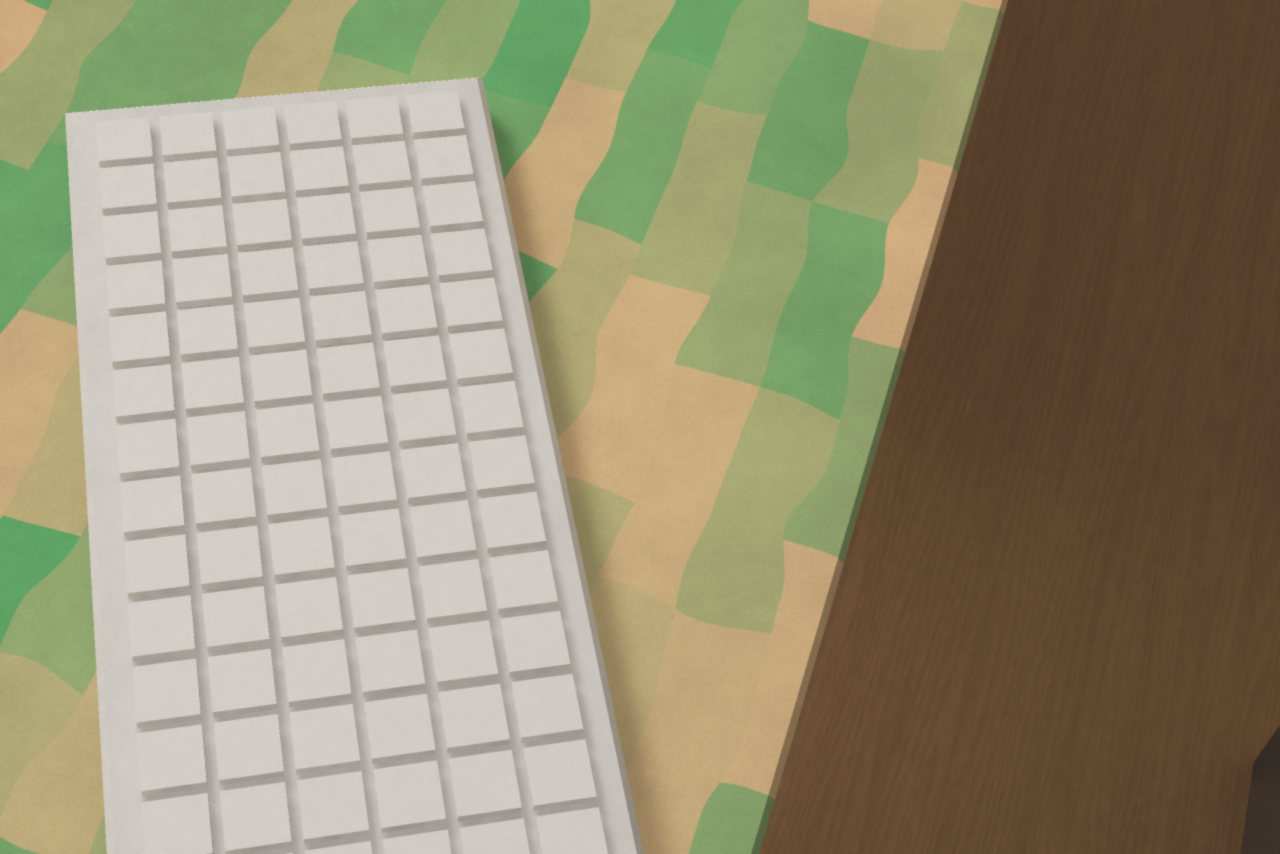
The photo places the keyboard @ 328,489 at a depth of 57.7 cm.
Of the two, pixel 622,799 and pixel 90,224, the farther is pixel 90,224.
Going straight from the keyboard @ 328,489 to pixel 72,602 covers 7.5 cm.
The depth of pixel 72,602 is 56.7 cm.
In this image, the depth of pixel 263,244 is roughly 62.1 cm.
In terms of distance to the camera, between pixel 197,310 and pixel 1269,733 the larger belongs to pixel 1269,733.
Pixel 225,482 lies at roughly 57.2 cm from the camera.
